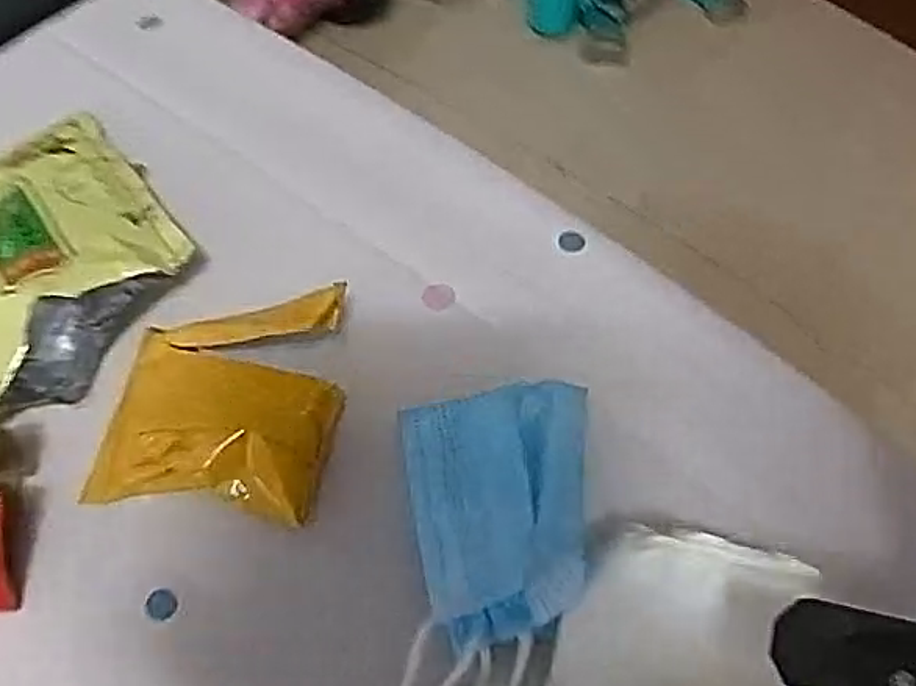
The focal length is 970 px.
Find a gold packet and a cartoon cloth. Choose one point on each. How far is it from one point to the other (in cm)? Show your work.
Gold packet: at (225, 430), depth ≈ 30.5 cm
Cartoon cloth: at (296, 657), depth ≈ 28.9 cm
Offset across the image ≈ 7.4 cm
Depth offset = 30.5 - 28.9 = 1.6 cm
Total distance = sqrt(offset across the image^2 + depth offset^2) = sqrt(7.4^2 + 1.6^2) = 7.6 cm
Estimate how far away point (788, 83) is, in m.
1.473
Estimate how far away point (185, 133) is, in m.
0.406
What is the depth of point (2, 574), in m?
0.279
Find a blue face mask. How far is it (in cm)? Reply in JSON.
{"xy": [499, 485], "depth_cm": 29.3}
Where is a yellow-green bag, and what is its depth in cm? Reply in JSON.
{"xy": [30, 242], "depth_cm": 33.4}
